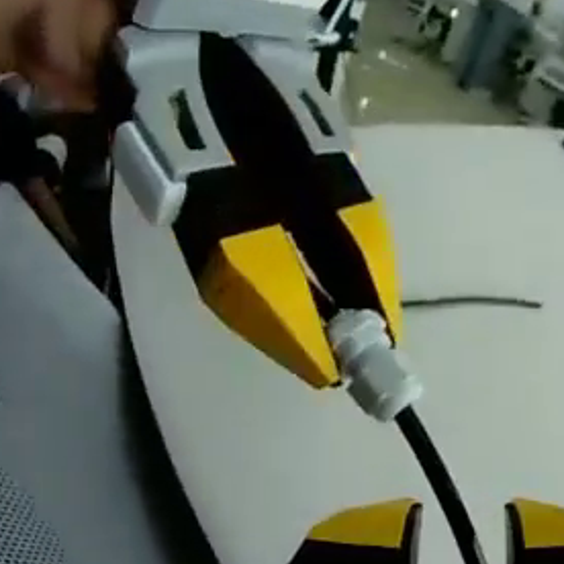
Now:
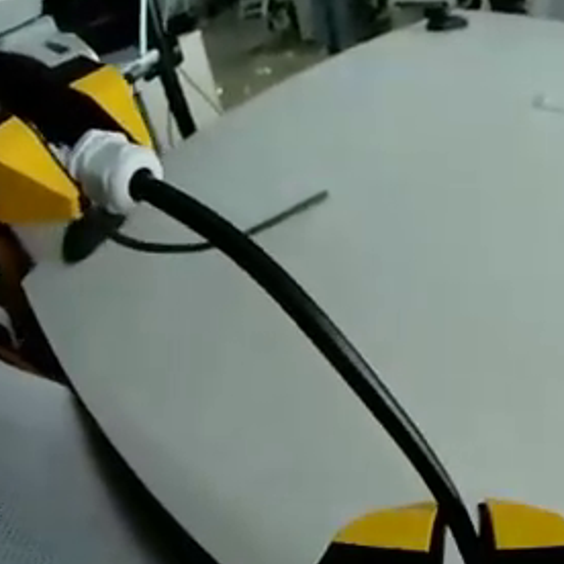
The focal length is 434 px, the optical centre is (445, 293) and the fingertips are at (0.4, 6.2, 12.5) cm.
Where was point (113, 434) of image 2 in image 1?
[151, 393]
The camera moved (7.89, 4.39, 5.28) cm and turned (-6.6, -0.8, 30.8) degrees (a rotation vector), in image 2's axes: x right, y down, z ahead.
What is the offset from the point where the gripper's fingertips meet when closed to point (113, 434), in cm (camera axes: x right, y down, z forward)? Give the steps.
In image 1: (151, 393)
Lens distortion: too large to triangulate
Depth ~ 22.8 cm
Right of the camera ~ -23.5 cm
Down from the camera ~ 9.9 cm
From the fingertips = (right, down, depth) - fingertips = (-23.5, 9.9, 22.8) - (0.4, 6.2, 12.5) = (-23.9, 3.7, 10.3) cm
Between the fingers? no
